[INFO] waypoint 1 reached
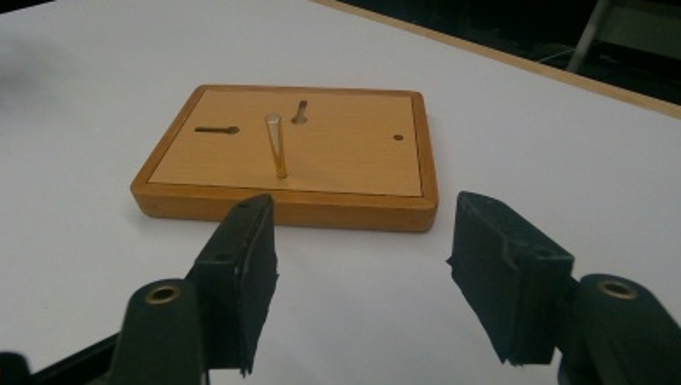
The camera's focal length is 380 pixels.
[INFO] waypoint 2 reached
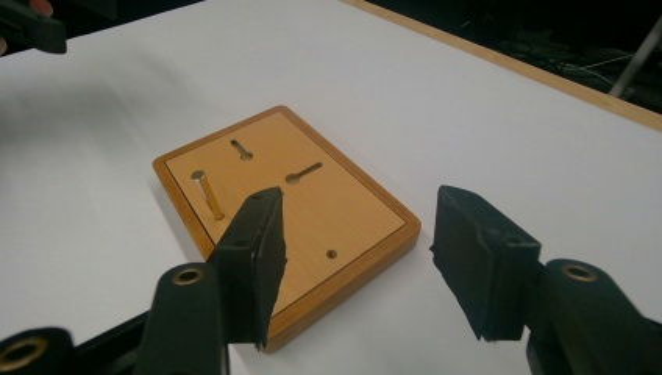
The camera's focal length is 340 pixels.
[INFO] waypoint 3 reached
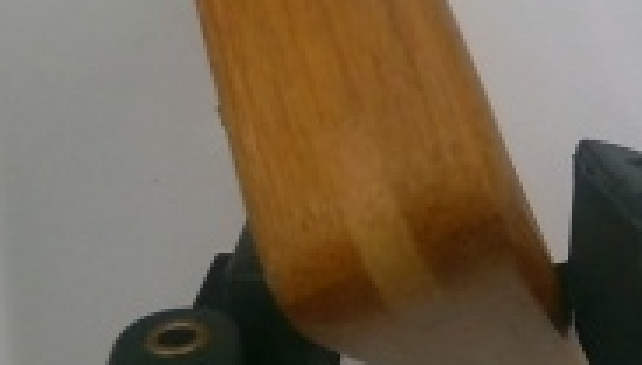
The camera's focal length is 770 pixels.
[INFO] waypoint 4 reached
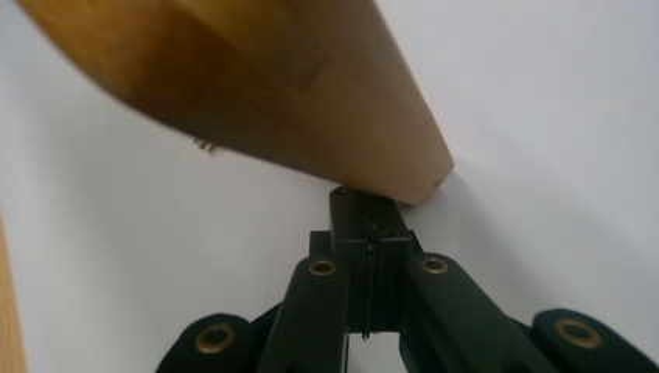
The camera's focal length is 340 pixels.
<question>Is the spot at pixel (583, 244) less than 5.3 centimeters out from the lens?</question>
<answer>No</answer>
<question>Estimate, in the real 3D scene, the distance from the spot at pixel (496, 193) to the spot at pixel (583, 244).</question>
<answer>About 3.4 centimeters</answer>
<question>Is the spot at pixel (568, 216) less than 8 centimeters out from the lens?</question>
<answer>No</answer>
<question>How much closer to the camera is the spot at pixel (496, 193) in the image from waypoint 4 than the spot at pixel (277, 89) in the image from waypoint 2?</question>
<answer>22.6 centimeters</answer>
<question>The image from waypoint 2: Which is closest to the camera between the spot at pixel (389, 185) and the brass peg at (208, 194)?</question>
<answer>The brass peg at (208, 194)</answer>
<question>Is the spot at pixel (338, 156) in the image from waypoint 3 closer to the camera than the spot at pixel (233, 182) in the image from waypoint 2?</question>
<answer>Yes</answer>
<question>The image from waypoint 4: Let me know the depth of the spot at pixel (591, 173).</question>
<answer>About 13.1 centimeters</answer>
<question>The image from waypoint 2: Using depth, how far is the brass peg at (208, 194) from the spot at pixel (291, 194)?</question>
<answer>About 5.3 centimeters</answer>
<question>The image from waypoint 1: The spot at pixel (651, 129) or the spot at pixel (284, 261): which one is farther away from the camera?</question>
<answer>The spot at pixel (651, 129)</answer>
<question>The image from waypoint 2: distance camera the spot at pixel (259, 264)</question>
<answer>About 7.3 centimeters</answer>
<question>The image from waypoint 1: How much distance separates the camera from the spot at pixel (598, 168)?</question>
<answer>About 26.0 centimeters</answer>
